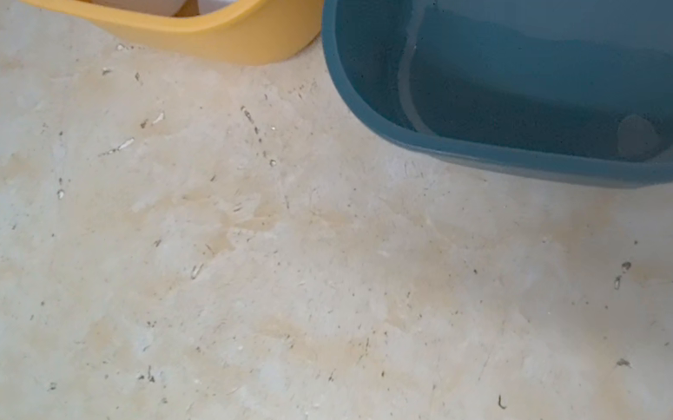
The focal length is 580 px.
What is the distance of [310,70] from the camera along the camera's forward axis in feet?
0.94

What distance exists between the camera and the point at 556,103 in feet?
0.78

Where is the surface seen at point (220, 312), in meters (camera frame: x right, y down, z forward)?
(-0.050, 0.044, 0.284)

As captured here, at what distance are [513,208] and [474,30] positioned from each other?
0.254 feet

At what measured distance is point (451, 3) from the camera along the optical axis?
26.0cm

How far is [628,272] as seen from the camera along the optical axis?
0.732 ft

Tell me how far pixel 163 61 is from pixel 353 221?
0.431 feet

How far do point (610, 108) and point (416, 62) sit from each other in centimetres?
8.7

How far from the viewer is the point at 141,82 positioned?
0.32 meters

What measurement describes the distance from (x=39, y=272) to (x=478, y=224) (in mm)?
220

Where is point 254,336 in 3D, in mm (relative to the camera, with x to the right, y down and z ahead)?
(-34, 53, 277)

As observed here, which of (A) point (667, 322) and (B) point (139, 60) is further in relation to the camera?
(B) point (139, 60)

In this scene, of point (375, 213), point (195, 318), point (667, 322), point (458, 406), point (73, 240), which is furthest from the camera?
point (73, 240)

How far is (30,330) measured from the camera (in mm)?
318

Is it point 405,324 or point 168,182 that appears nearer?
point 405,324

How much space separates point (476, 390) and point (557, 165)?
102 millimetres

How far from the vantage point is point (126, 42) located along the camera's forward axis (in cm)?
32.5

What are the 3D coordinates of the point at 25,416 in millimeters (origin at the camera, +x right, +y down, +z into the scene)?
(-143, 91, 312)

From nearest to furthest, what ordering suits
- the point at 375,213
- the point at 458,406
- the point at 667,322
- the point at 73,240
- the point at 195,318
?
1. the point at 667,322
2. the point at 458,406
3. the point at 375,213
4. the point at 195,318
5. the point at 73,240

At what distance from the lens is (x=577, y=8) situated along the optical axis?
0.790ft

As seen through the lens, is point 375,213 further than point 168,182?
No

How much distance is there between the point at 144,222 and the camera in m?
0.30

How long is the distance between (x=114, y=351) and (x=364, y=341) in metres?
0.12
